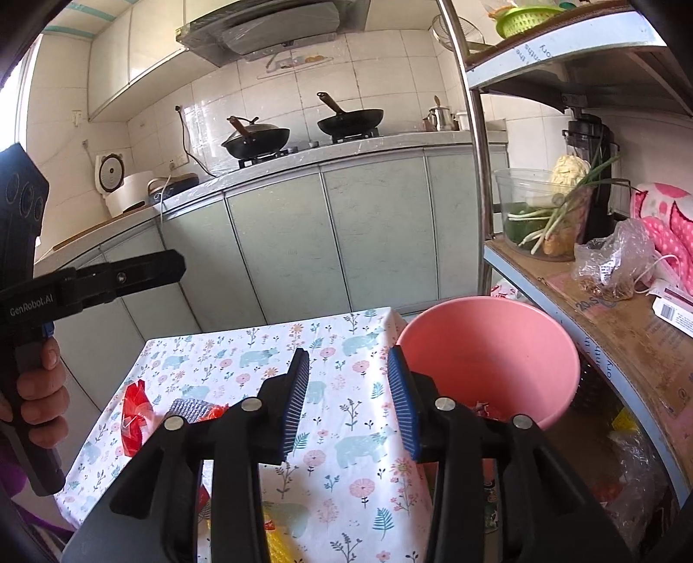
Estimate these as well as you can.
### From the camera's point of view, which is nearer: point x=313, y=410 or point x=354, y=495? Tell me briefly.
Closer: point x=354, y=495

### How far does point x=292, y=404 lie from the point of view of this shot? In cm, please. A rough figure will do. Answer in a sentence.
It's about 8 centimetres away.

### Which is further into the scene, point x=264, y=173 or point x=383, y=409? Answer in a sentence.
Point x=264, y=173, it's more distant.

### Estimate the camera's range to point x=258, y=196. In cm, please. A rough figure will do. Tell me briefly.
Depth: 95 centimetres.

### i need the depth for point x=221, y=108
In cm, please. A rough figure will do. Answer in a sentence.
It's 121 centimetres away.

